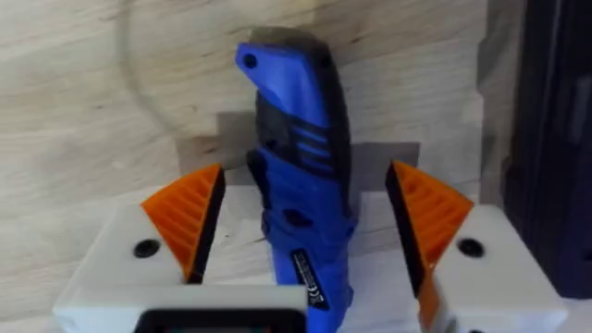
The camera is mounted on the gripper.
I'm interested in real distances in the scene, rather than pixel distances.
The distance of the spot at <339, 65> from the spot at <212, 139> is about 8.6 centimetres.
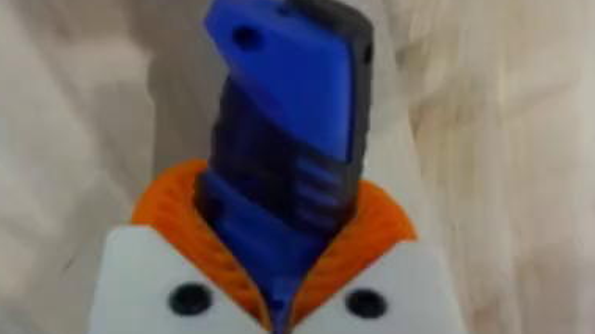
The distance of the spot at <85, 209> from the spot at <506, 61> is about 21.3 centimetres.
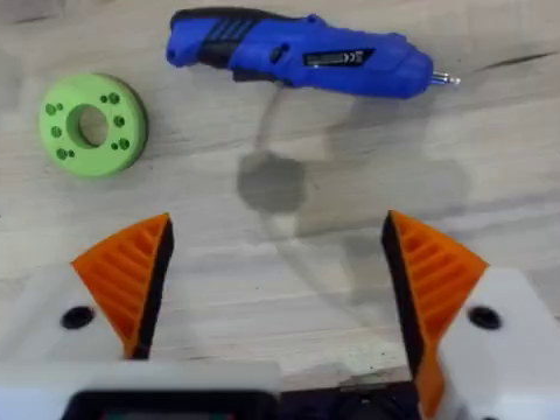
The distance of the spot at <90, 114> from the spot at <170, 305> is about 19.1 centimetres.
